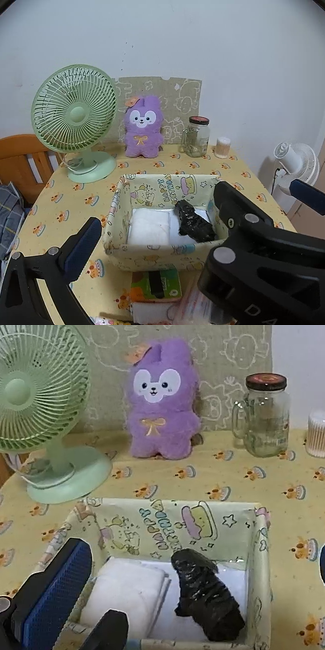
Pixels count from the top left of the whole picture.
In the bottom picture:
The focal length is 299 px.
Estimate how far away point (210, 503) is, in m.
0.287
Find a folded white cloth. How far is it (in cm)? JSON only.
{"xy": [126, 595], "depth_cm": 27.0}
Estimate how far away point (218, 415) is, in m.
0.629
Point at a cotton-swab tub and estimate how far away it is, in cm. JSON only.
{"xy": [321, 436], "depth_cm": 50.9}
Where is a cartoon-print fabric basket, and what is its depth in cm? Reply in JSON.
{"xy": [259, 593], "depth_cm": 20.0}
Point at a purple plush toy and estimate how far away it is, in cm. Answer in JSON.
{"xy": [162, 409], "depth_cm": 51.6}
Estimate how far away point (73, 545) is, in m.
0.101
